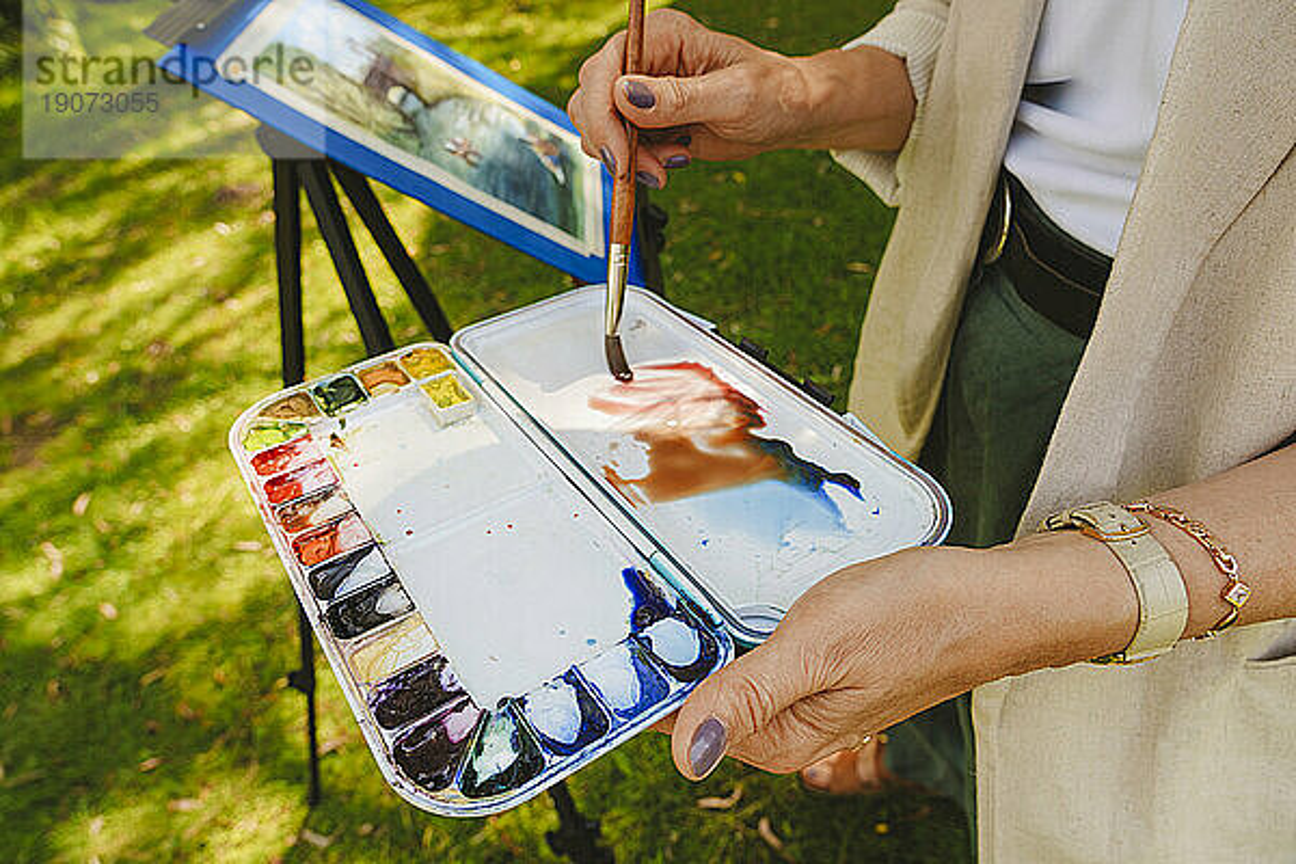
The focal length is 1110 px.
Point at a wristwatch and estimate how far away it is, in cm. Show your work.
Pixel: (1141, 573)
Endpoints: (1096, 504), (1171, 646)
Span in the image = sqrt((1171 - 1096)^2 + (646 - 504)^2) = 161 px
True span: about 5.3 cm
Distance = focal length * true span / span in the image = 1110 * 5.3 / 161 = 36.5 cm
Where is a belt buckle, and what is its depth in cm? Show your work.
Pixel: (1003, 227)
Endpoints: (990, 264), (1007, 182)
Span in the image = sqrt((1007 - 990)^2 + (264 - 182)^2) = 84 px
True span: about 3.8 cm
Distance = focal length * true span / span in the image = 1110 * 3.8 / 84 = 50.2 cm
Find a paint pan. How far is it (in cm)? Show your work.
Pixel: (392, 651)
Endpoints: (353, 672), (430, 631)
Span in the image = sqrt((430 - 353)^2 + (672 - 631)^2) = 87 px
True span: about 3.2 cm
Distance = focal length * true span / span in the image = 1110 * 3.2 / 87 = 40.8 cm
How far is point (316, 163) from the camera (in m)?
0.531
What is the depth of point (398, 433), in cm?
48.9
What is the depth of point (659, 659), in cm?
40.5
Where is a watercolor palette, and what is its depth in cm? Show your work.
Pixel: (554, 534)
Endpoints: (294, 586), (903, 463)
Span in the image = sqrt((903 - 294)^2 + (586 - 463)^2) = 621 px
True span: about 25.1 cm
Distance = focal length * true span / span in the image = 1110 * 25.1 / 621 = 44.9 cm
